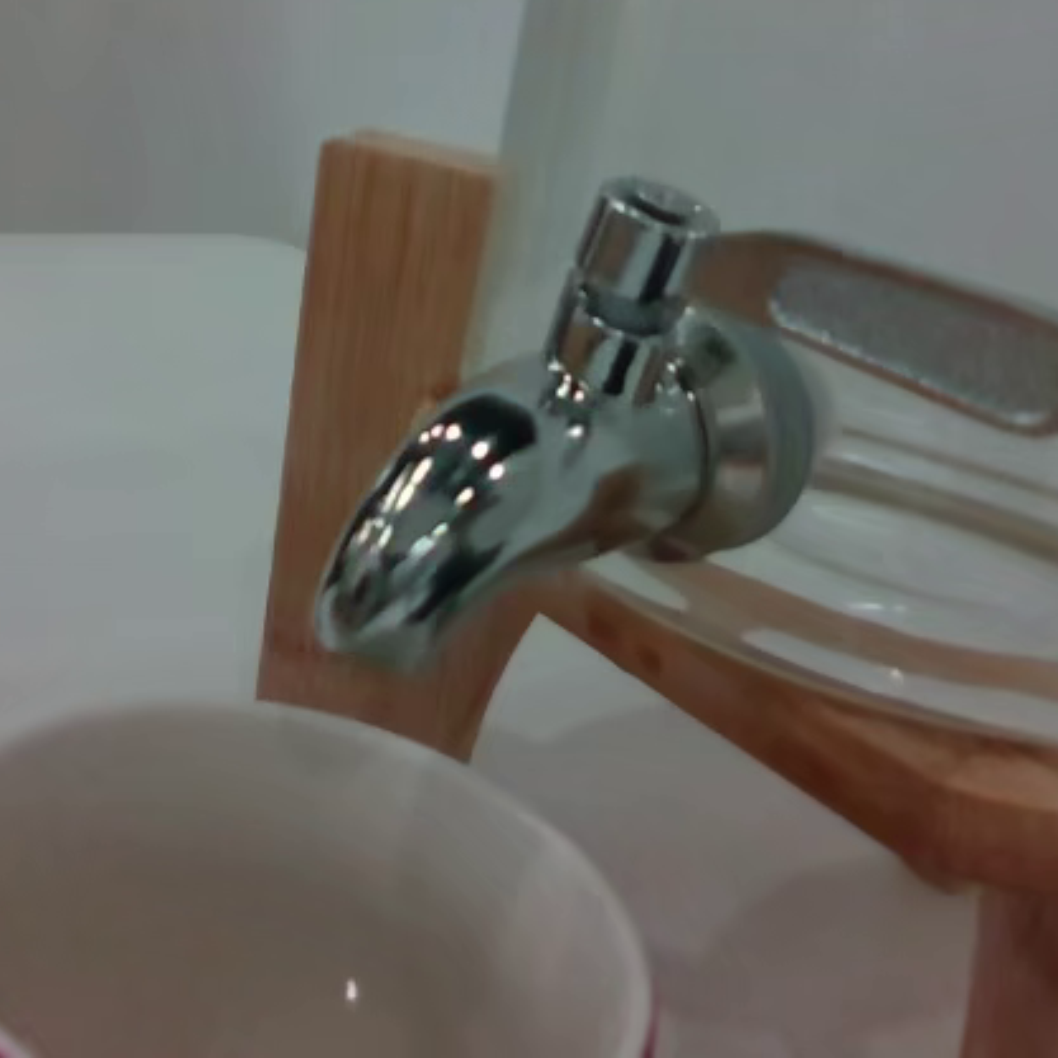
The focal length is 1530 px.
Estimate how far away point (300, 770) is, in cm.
21.4
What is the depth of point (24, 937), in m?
0.20
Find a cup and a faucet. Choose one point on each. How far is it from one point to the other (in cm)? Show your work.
Cup: pixel (173, 879), depth ≈ 21.2 cm
Faucet: pixel (658, 435), depth ≈ 19.8 cm
Gap across the image ≈ 8.9 cm
Depth gap = 21.2 - 19.8 = 1.4 cm
Distance = sqrt(gap across the image^2 + depth gap^2) = sqrt(8.9^2 + 1.4^2) = 9.0 cm
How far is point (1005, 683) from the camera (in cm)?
21.2
